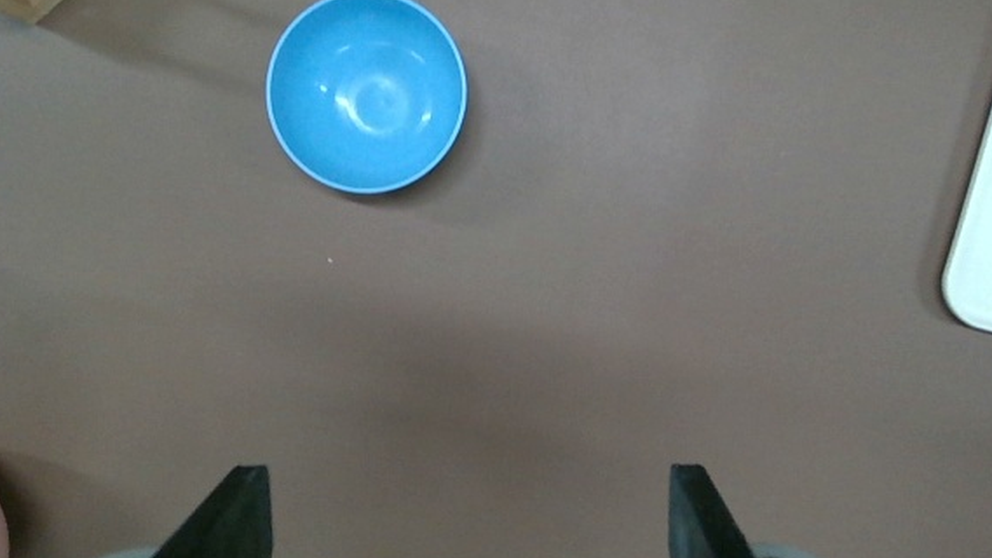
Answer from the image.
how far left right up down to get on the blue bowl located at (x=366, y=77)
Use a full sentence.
In the plane at right angles to the fingers, the tool must move to align with the blue bowl by 9.7 cm to the left and 13.9 cm up.

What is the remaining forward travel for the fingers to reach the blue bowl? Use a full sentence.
The remaining forward travel before the fingers are even with the blue bowl is 33.5 cm.

